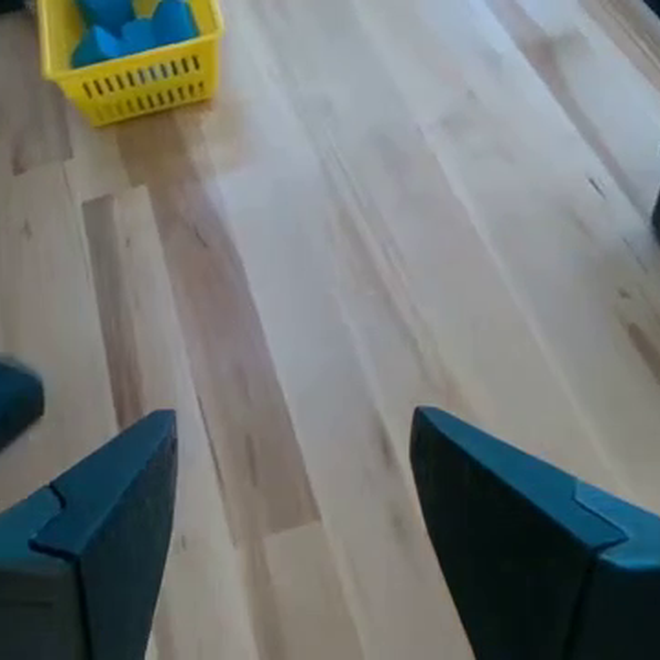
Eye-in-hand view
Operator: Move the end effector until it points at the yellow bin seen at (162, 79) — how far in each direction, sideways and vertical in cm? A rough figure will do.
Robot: 7 to the left, then 7 up
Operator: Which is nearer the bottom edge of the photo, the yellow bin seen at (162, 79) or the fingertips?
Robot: the fingertips
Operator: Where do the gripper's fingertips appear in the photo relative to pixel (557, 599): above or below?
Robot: above
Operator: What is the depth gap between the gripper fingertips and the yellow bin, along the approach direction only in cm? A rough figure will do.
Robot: 32
